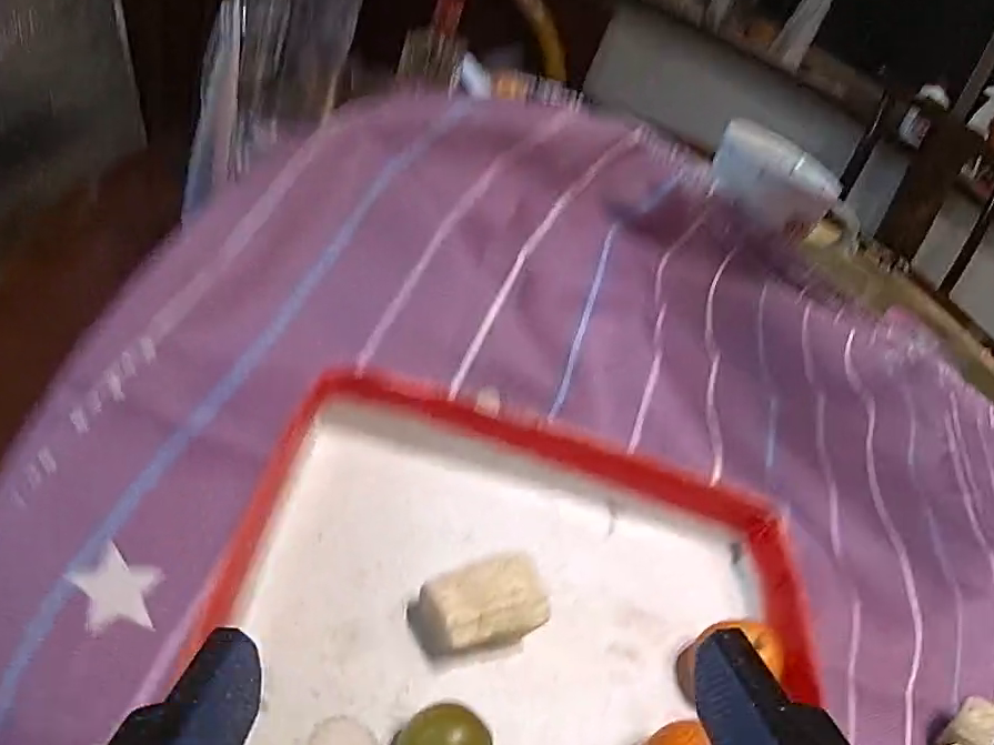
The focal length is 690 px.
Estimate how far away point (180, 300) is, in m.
0.278
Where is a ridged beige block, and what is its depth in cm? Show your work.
Location: (482, 602)
Endpoints: (465, 562), (492, 651)
Span in the image = √((492 - 465)² + (651 - 562)²) = 93 px
True span ≈ 3.1 cm
Distance from the camera = focal length × true span / span in the image = 690 × 3.1 / 93 = 23.0 cm
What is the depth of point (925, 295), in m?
0.790
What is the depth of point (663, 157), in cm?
42.1
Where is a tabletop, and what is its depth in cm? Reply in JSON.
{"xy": [926, 485], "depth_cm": 38.6}
